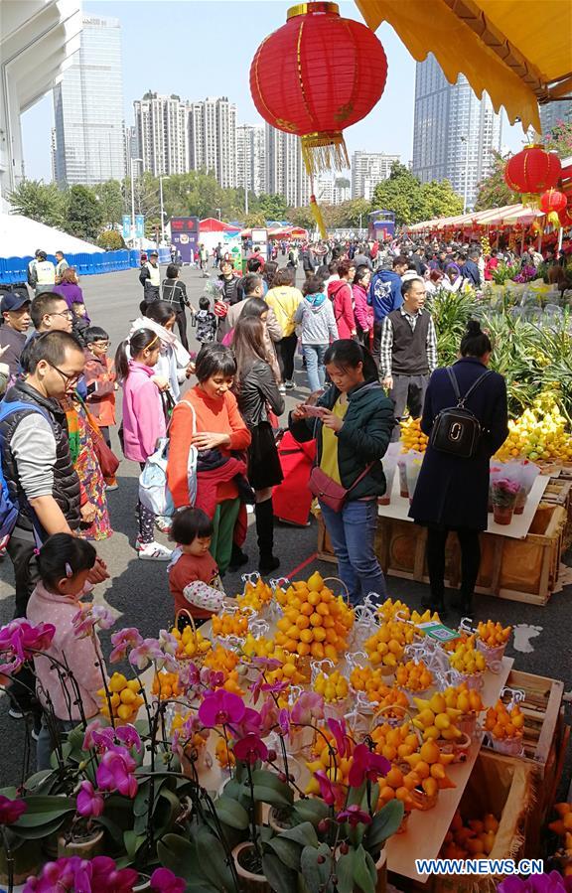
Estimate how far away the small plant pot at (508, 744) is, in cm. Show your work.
Opposite edges: (490, 744), (524, 748)
Physical size: about 11.3 cm
Apparent size = sqrt((524 - 490)^2 + (748 - 744)^2) = 34 px
Focal length: about 730 px
Depth = focal length * physical size / apparent size = 730 * 11.3 / 34 = 242.6 cm
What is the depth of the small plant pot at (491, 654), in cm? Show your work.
Opposite edges: (476, 644), (505, 650)
Physical size: about 11.1 cm
Apparent size = sqrt((505 - 476)^2 + (650 - 644)^2) = 30 px
Depth = focal length * physical size / apparent size = 730 * 11.1 / 30 = 270.1 cm
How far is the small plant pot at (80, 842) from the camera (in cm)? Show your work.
Opposite edges: (57, 850), (103, 842)
Physical size: about 9.8 cm
Apparent size = sqrt((103 - 57)^2 + (850 - 842)^2) = 47 px
Depth = focal length * physical size / apparent size = 730 * 9.8 / 47 = 152.2 cm
